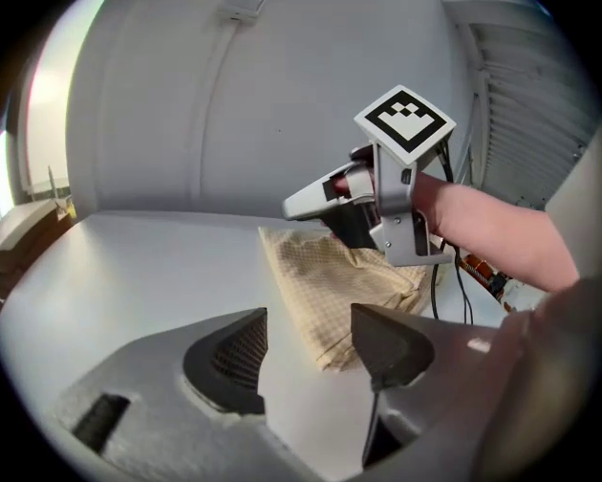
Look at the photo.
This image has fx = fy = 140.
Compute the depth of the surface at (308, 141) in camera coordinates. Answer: 13.3 inches.
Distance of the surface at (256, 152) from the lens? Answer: 12.0 inches.
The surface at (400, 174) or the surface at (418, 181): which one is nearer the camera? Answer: The surface at (400, 174).
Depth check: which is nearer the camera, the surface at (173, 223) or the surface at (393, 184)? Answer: The surface at (393, 184).
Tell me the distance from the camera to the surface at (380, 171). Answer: 3.7 inches.
